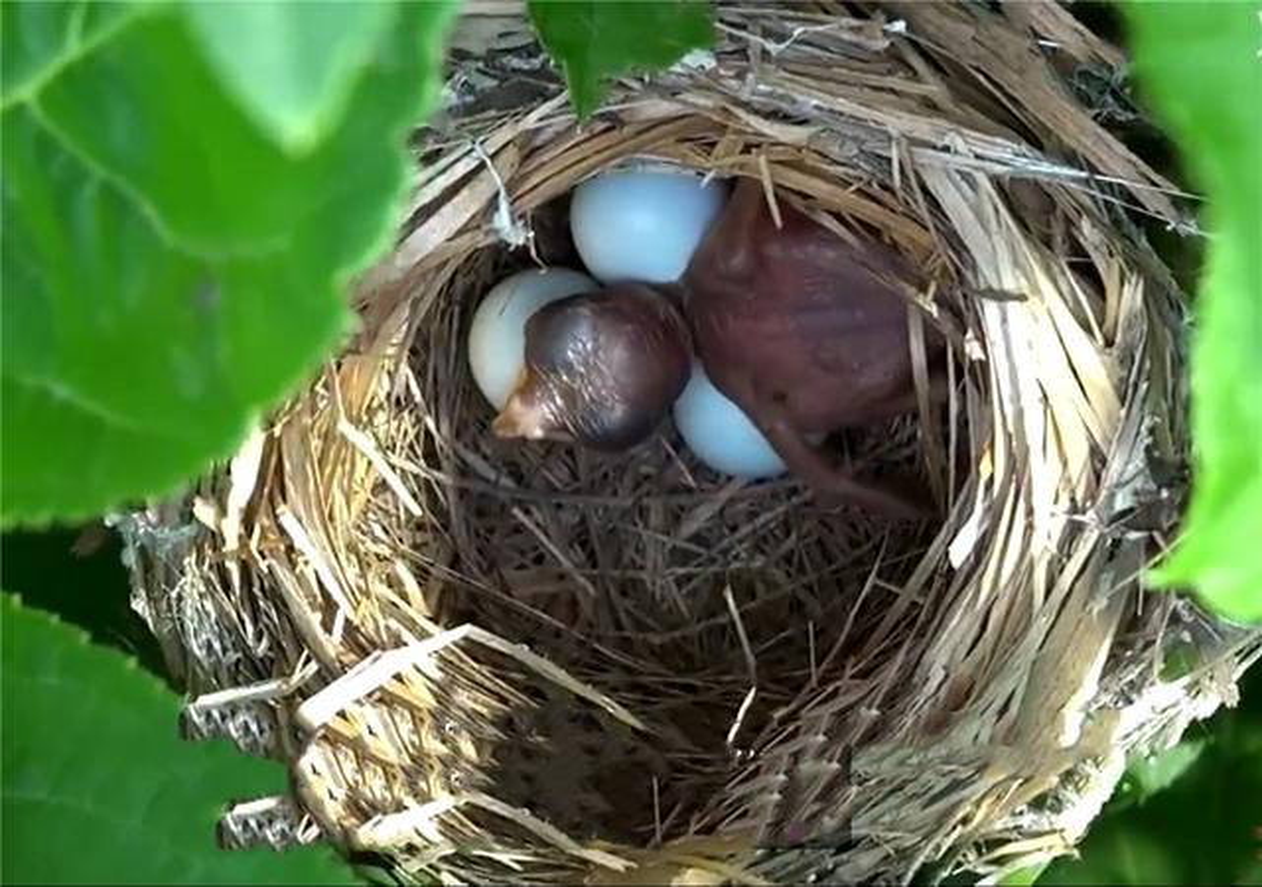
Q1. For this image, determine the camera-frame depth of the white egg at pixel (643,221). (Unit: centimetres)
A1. 31.7 centimetres

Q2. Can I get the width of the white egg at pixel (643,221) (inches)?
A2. 0.6 inches

